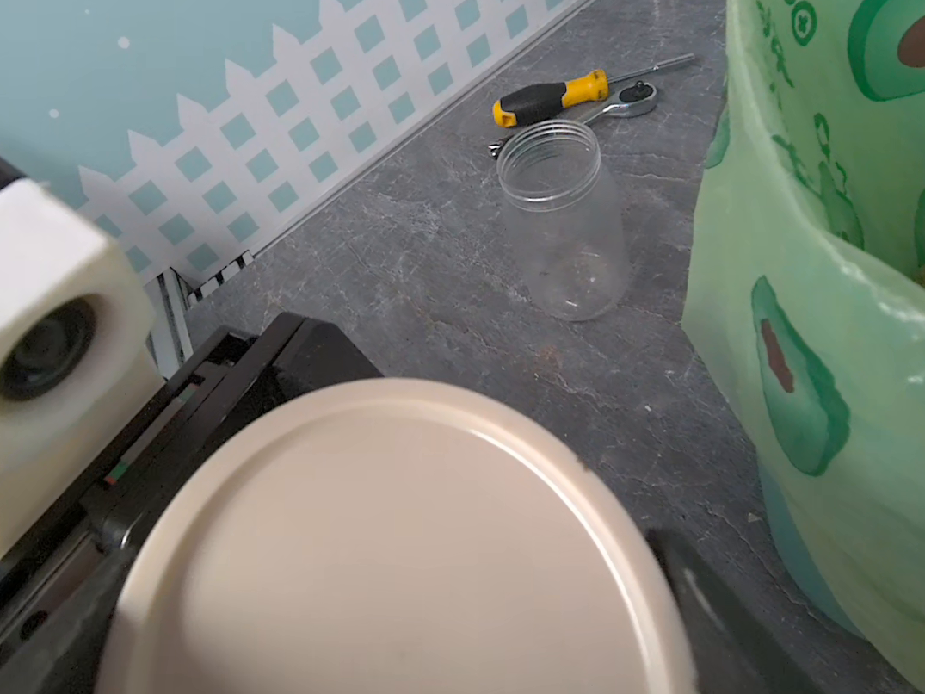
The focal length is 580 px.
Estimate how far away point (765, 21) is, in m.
0.18
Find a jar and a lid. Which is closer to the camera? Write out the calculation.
Jar: at (564, 222), depth ≈ 35.4 cm
Lid: at (397, 616), depth ≈ 8.8 cm
Comparison: 8.8 < 35.4
Answer: lid
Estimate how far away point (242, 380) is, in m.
0.15
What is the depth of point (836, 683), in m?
0.27
